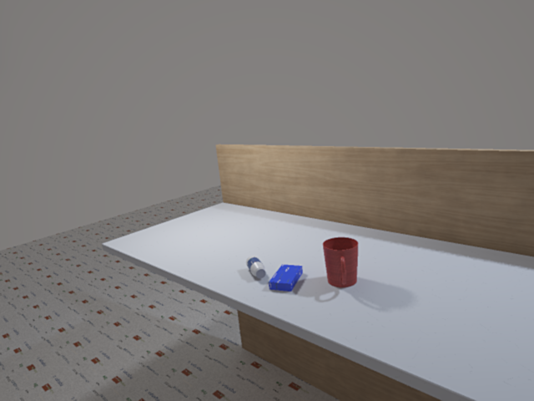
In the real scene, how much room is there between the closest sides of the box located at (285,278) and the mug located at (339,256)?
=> around 8.0 cm
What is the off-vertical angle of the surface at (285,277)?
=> around 90 degrees
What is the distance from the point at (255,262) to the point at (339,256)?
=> around 26.5 cm
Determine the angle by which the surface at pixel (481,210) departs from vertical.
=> around 0 degrees
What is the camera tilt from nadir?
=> around 75 degrees
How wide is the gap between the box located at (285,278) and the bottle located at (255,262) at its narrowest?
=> around 3.0 cm
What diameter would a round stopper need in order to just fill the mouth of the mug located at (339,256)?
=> around 9.3 cm
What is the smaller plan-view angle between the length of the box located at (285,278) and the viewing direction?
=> around 23 degrees
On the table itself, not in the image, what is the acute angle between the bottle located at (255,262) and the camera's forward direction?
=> around 16 degrees
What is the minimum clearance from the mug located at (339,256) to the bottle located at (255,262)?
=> around 17.6 cm
